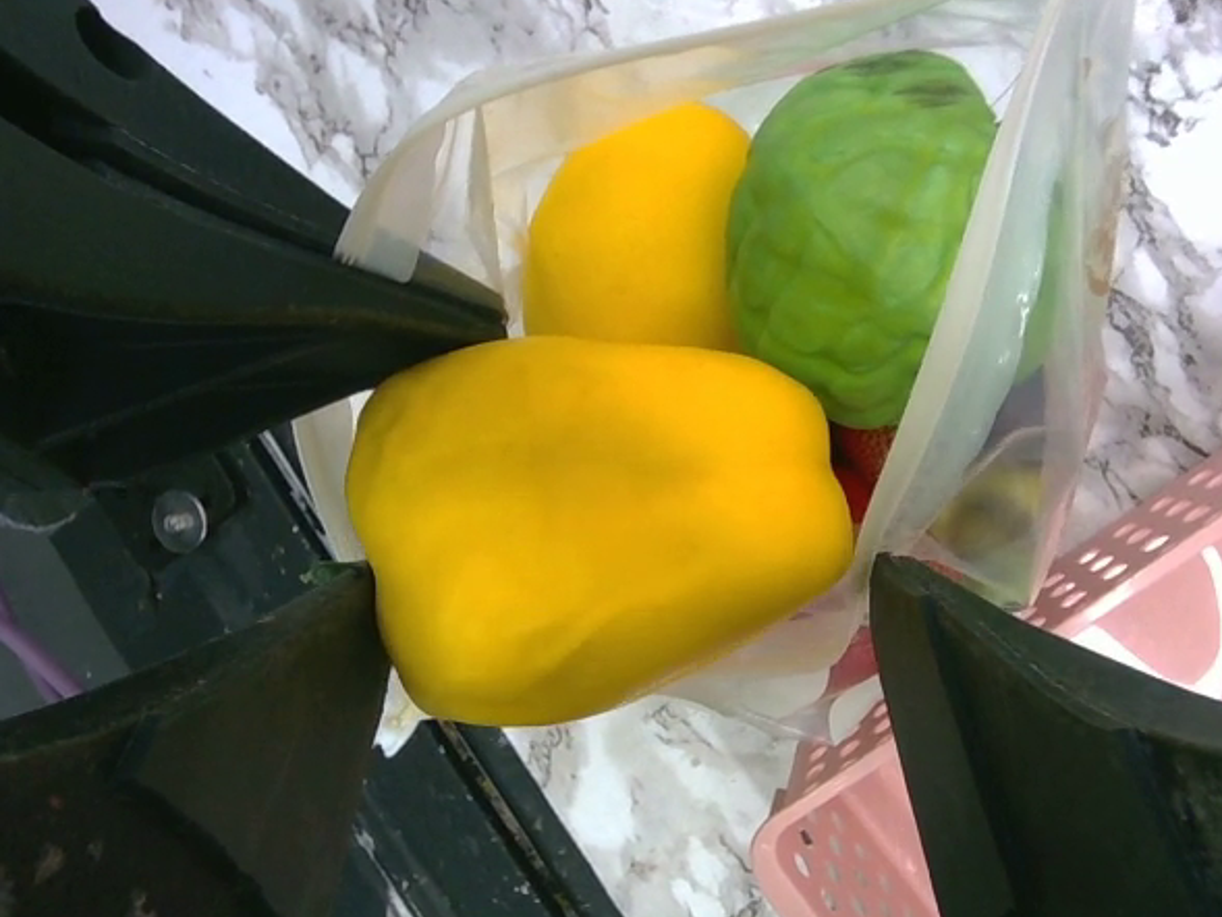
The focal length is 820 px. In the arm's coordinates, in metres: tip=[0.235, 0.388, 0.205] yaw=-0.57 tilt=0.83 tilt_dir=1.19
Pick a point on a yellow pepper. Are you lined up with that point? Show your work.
Yellow pepper: pixel (602, 515)
Going straight down, the gripper lands at: (638, 575)
Error right in the image ~ -0.001 m
Error up in the image ~ 0.012 m
Image right, in the arm's axes = (cos(yaw), sin(yaw)) = (cos(-0.57), sin(-0.57)) = (0.842, -0.540)
Image up, in the arm's axes = (-sin(yaw), cos(yaw)) = (0.540, 0.842)
Move = error right * image right + error up * image up = -0.001 * (0.842, -0.540) + 0.012 * (0.540, 0.842) = (0.006, 0.011) m
Goal = tip + move = (0.235, 0.388) + (0.006, 0.011) = (0.241, 0.399) m
Length of the move = sqrt(0.006**2 + 0.011**2) = 0.013 m
Lined up (within 0.02 m)? 0.013 < 0.02, so yes
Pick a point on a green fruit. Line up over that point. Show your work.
Green fruit: pixel (859, 214)
Going straight down, the gripper lands at: (638, 575)
Error right in the image ~ 0.039 m
Error up in the image ~ 0.063 m
Image right, in the arm's axes = (cos(yaw), sin(yaw)) = (cos(-0.57), sin(-0.57)) = (0.842, -0.540)
Image up, in the arm's axes = (-sin(yaw), cos(yaw)) = (0.540, 0.842)
Move = error right * image right + error up * image up = 0.039 * (0.842, -0.540) + 0.063 * (0.540, 0.842) = (0.067, 0.032) m
Goal = tip + move = (0.235, 0.388) + (0.067, 0.032) = (0.302, 0.420) m
Length of the move = sqrt(0.067**2 + 0.032**2) = 0.074 m
Lined up to begin with (within 0.02 m)? 0.074 >= 0.02, so no
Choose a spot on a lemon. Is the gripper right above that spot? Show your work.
Lemon: pixel (633, 225)
Going straight down, the gripper lands at: (638, 575)
Error right in the image ~ -0.009 m
Error up in the image ~ 0.071 m
Image right, in the arm's axes = (cos(yaw), sin(yaw)) = (cos(-0.57), sin(-0.57)) = (0.842, -0.540)
Image up, in the arm's axes = (-sin(yaw), cos(yaw)) = (0.540, 0.842)
Move = error right * image right + error up * image up = -0.009 * (0.842, -0.540) + 0.071 * (0.540, 0.842) = (0.031, 0.065) m
Goal = tip + move = (0.235, 0.388) + (0.031, 0.065) = (0.266, 0.453) m
Length of the move = sqrt(0.031**2 + 0.065**2) = 0.072 m
Lined up (within 0.02 m)? 0.072 >= 0.02, so no
